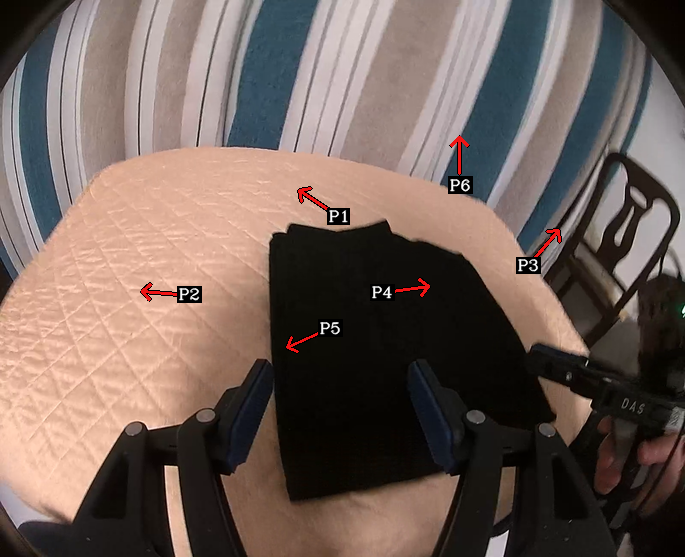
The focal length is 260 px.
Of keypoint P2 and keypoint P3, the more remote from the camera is keypoint P3.
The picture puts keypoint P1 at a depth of 31.4 cm.
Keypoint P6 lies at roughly 53.5 cm from the camera.
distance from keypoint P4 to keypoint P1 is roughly 20.1 cm
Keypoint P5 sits 15.3 cm from the camera.
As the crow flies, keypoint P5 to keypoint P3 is 103.6 cm.
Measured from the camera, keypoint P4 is 22.3 cm away.
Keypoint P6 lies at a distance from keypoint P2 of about 71.0 cm.
